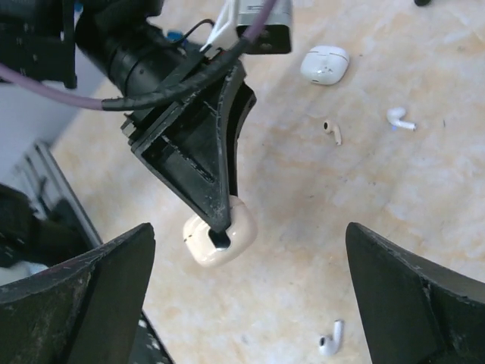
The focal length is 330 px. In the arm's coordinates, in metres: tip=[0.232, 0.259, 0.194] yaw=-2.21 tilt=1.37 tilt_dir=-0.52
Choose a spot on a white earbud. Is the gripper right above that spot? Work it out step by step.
White earbud: pixel (331, 128)
Spot straight below the gripper: (353, 288)
Error right in the image ≈ 0.001 m
Error up in the image ≈ 0.164 m
Image right, in the arm's axes = (cos(yaw), sin(yaw)) = (cos(-2.21), sin(-2.21)) = (-0.597, -0.803)
Image up, in the arm's axes = (-sin(yaw), cos(yaw)) = (0.803, -0.597)
Move = error right * image right + error up * image up = 0.001 * (-0.597, -0.803) + 0.164 * (0.803, -0.597) = (0.131, -0.099) m
Target = tip + move = (0.232, 0.259) + (0.131, -0.099) = (0.363, 0.160) m
Length of the move = sqrt(0.131^2 + (-0.099)^2) = 0.164 m
Lined up (within 0.02 m)? 0.164 >= 0.02, so no
